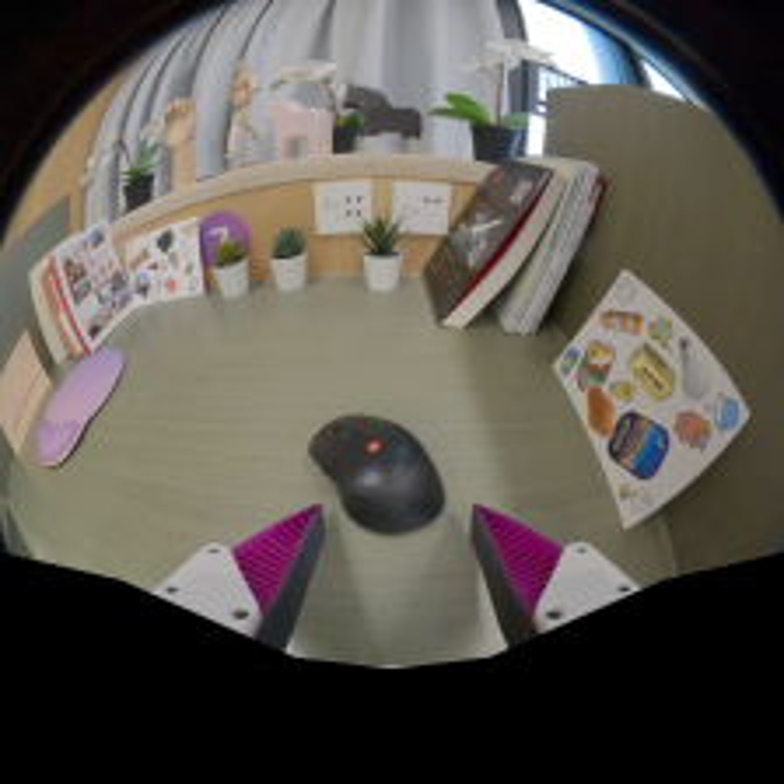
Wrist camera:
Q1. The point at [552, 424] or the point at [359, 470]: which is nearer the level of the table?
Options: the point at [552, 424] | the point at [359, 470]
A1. the point at [552, 424]

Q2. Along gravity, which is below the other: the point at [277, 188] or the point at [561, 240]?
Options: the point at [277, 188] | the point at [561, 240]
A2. the point at [561, 240]

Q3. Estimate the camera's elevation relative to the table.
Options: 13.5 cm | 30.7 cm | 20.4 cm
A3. 20.4 cm

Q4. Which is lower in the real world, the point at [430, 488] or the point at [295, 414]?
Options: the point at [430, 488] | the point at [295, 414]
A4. the point at [295, 414]

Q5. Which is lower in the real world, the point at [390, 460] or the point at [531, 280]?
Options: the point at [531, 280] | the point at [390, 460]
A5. the point at [390, 460]

